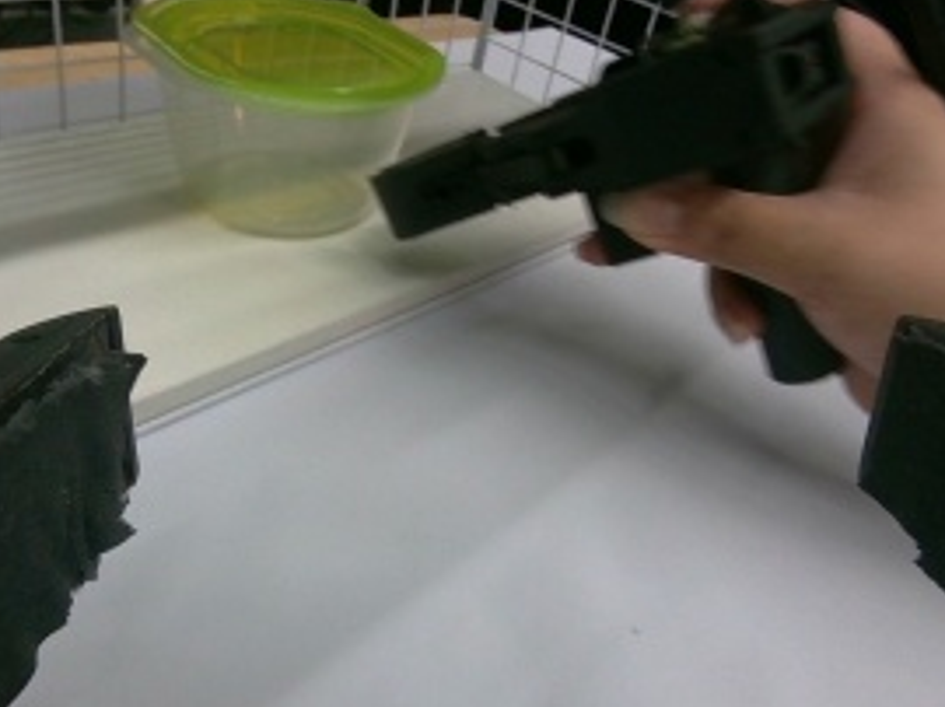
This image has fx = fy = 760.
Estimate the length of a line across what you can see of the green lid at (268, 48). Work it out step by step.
Physical span ≈ 10.4 cm
Opposite edges: (143, 38), (443, 63)
Span in pixels = sqrt((443 - 143)^2 + (63 - 38)^2) = 301 px
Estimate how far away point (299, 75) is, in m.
0.297
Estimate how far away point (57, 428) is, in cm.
7.4
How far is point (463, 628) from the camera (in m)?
0.186
